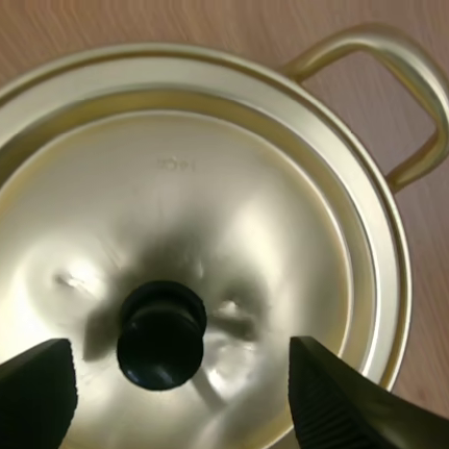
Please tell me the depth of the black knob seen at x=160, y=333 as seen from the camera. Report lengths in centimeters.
That's 11.1 centimeters.

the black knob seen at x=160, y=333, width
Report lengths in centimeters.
That'd be about 2.3 centimeters.

